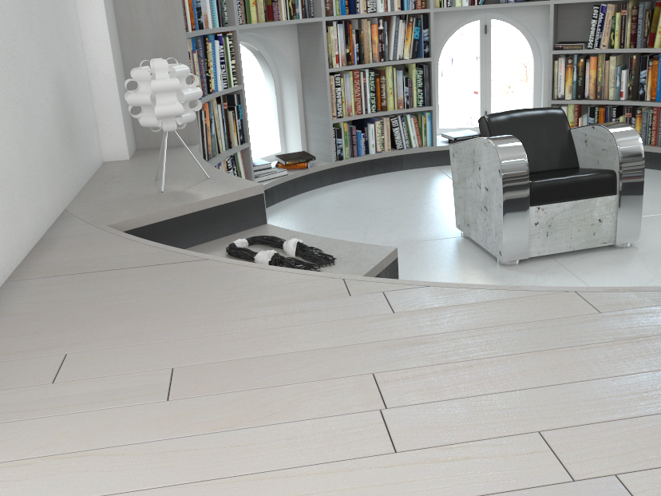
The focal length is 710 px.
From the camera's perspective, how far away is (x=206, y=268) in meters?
2.03

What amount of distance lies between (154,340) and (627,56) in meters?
5.13

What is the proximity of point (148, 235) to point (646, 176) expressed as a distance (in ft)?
13.1

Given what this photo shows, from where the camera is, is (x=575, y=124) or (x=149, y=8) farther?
(x=575, y=124)

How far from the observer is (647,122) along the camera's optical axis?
5374 millimetres

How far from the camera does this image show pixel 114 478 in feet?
3.78

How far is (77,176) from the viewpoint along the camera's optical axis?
9.98 feet

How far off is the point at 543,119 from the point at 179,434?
11.2 feet

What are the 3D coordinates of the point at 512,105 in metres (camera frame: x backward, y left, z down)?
(-31.29, -8.13, -6.33)

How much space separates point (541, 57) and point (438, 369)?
520cm

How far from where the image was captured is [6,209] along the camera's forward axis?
2.13 meters

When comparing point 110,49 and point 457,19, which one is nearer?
point 110,49

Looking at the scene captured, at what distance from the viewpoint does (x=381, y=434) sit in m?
1.21

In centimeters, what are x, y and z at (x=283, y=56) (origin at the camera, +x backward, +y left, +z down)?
(-554, 37, -151)

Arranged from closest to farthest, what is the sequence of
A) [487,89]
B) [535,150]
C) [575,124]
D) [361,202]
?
1. [535,150]
2. [361,202]
3. [575,124]
4. [487,89]

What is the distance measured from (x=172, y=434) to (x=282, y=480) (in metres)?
0.25

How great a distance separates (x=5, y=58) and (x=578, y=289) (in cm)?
187

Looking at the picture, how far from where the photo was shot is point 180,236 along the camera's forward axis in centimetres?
273

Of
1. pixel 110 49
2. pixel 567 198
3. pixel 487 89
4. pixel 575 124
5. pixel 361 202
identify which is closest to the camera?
pixel 110 49

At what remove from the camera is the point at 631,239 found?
3.84m

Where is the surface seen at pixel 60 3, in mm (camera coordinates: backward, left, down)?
(-3054, 1168, -1056)

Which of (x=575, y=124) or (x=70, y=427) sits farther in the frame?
(x=575, y=124)

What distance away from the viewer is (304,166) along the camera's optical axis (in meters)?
5.43
